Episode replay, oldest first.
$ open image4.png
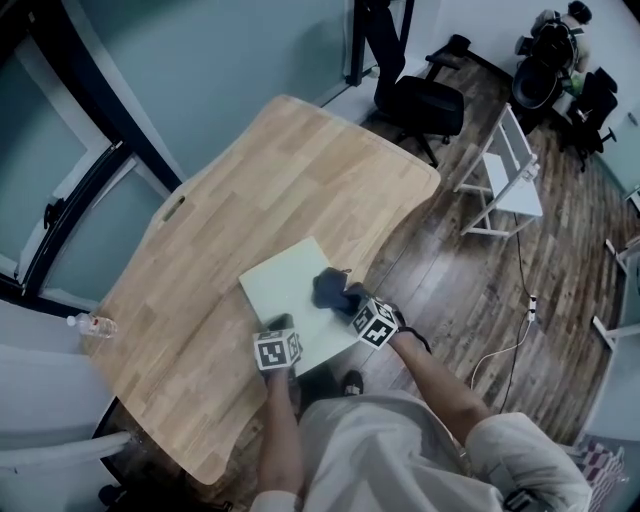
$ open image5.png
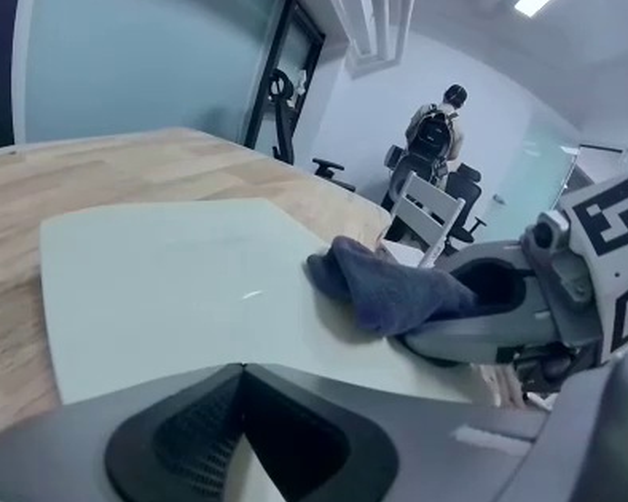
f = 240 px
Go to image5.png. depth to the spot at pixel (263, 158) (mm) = 728
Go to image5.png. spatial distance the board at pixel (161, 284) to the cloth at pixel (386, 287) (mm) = 142
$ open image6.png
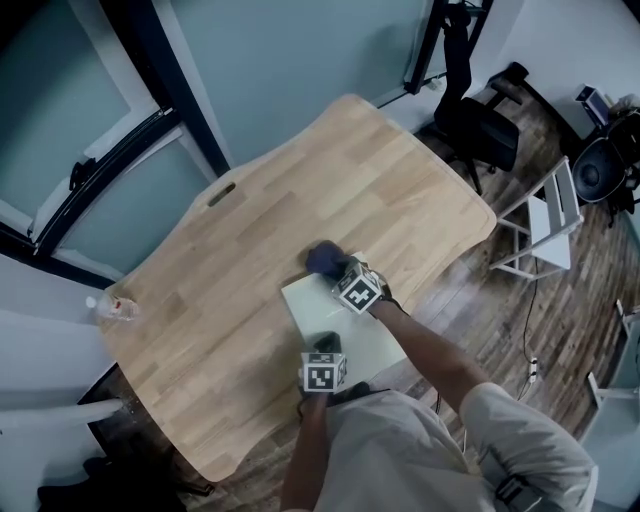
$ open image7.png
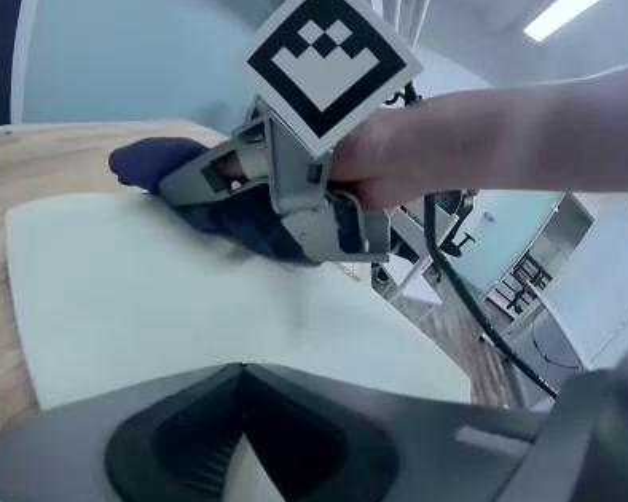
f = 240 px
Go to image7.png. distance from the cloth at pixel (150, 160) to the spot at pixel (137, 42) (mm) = 1059
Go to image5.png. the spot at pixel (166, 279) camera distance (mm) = 130
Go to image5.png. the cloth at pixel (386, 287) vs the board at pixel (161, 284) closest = board
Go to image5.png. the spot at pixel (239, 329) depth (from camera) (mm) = 134
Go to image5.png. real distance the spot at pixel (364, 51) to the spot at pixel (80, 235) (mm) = 3839
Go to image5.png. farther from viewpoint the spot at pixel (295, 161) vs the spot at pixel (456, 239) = spot at pixel (456, 239)
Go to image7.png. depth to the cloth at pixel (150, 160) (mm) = 152
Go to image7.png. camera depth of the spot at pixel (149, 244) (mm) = 139
